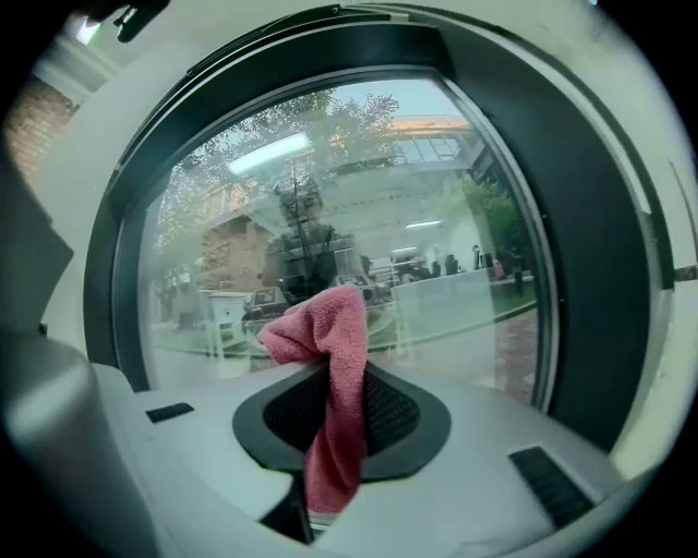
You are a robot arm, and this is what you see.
what depth is the spot at (358, 317) at
1. 2.2 cm
2. 4.6 cm
3. 20.5 cm
4. 9.7 cm
4
Tell me the distance from the camera to the spot at (349, 341).
1. 17.8 cm
2. 4.8 cm
3. 9.3 cm
3
depth of the spot at (343, 379)
1. 24.3 cm
2. 8.6 cm
3. 40.7 cm
4. 14.5 cm
2
please estimate depth for the spot at (348, 363)
1. 5.0 cm
2. 8.6 cm
2
If I'm looking through this camera, how far away is the spot at (401, 370)?
1. 4.3 cm
2. 8.3 cm
2
